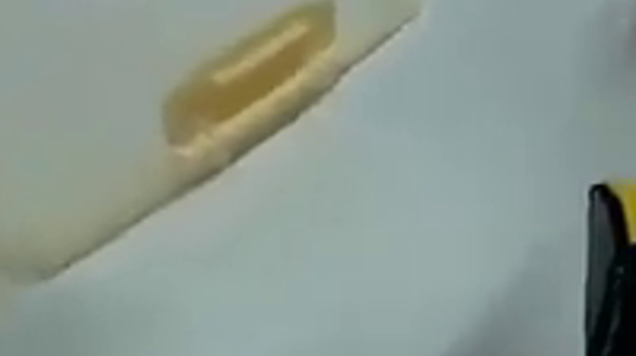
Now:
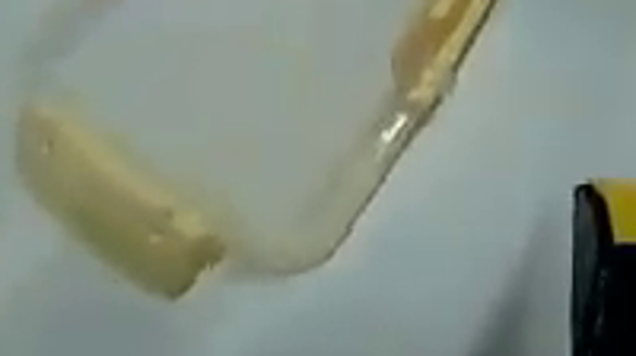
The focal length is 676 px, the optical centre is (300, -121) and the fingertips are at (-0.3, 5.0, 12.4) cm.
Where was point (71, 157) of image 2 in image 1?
out of view
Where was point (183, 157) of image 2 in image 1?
out of view
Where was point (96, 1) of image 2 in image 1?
out of view
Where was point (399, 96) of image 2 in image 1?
[168, 148]
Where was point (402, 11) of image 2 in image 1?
[186, 68]
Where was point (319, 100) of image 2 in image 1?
[107, 138]
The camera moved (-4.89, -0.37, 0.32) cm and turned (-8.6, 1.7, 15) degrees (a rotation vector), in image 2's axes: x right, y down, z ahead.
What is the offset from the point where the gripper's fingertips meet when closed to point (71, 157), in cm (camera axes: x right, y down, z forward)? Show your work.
In image 1: out of view, so can't triangulate
Depth ≈ 16.8 cm
Right of the camera ≈ -6.3 cm
Down from the camera ≈ 7.7 cm
Offset = (right, down, depth) - fingertips = (-6.3, 7.7, 16.8) - (-0.3, 5.0, 12.4) = (-6.0, 2.7, 4.4) cm
Would closing now pinch that exact spot? no
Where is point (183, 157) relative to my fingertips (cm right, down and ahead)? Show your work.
In image 1: out of view, so can't triangulate
Depth ≈ 17.4 cm
Right of the camera ≈ -3.3 cm
Down from the camera ≈ 7.7 cm
Offset = (right, down, depth) - fingertips = (-3.3, 7.7, 17.4) - (-0.3, 5.0, 12.4) = (-3.0, 2.7, 5.0) cm
Would closing now pinch that exact spot? no
